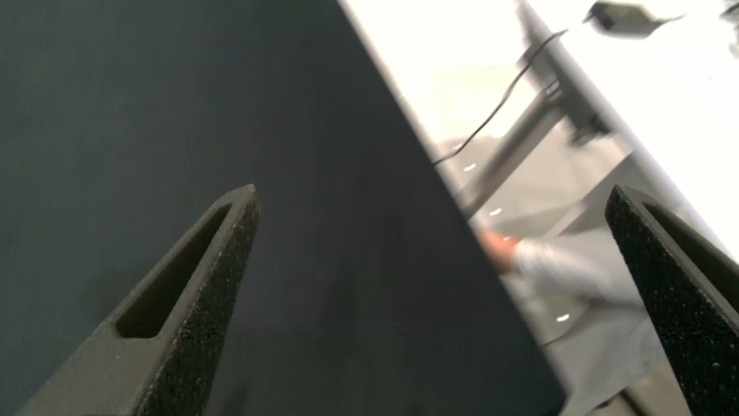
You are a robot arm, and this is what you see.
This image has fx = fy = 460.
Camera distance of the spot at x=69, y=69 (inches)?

12.6 inches.

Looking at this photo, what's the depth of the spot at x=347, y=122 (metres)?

0.375 metres.

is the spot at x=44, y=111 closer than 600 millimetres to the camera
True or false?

True.

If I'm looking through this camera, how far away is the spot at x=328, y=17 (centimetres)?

44.3 centimetres.

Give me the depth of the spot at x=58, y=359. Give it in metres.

0.226 metres.

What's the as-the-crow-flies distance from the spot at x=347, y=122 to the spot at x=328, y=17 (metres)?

0.134 metres.

